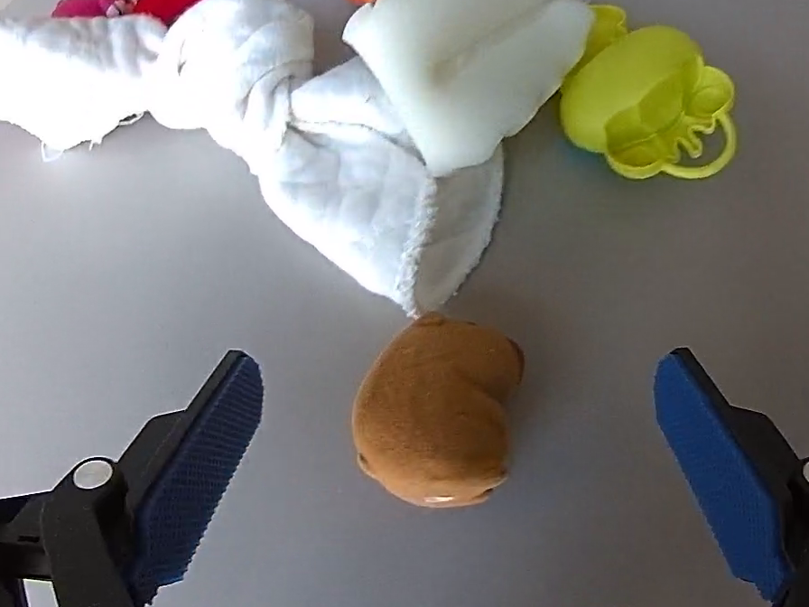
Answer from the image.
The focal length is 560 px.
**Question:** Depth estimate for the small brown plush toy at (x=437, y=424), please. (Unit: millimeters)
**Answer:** Approximately 109 mm

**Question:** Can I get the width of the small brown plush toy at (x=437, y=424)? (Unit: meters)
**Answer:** Approximately 0.034 m

